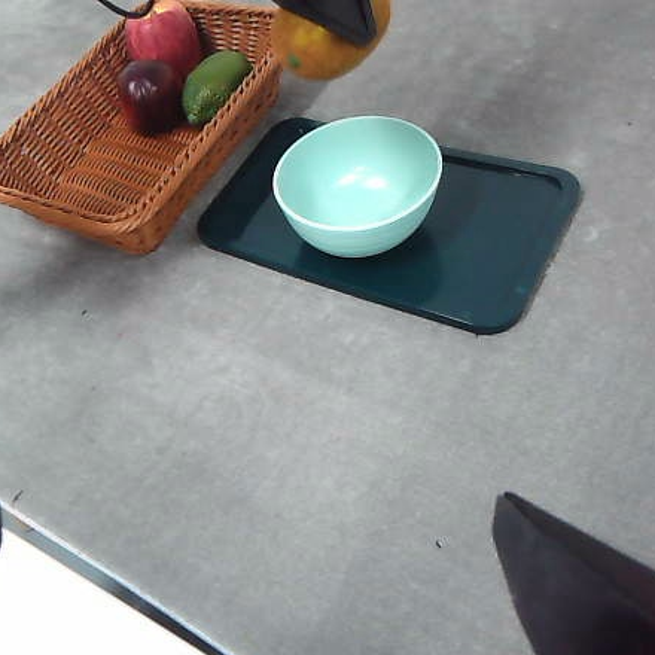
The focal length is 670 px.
The bowl seen at (356, 182): still ahead of the fingertips after they advance 60cm in the direction they face? Answer: no
Distance of the tray seen at (468, 274) from the lens? (in centimeters) Just the number. Answer: 48.0
Based on the wrist camera, what up or down move of the end effector aligns it with the bowl seen at (356, 182)? (in centimeters) Just the number. Use signs: + is down. Answer: -0.8
To grab the bowl seen at (356, 182), do I steer left or right? Answer: right
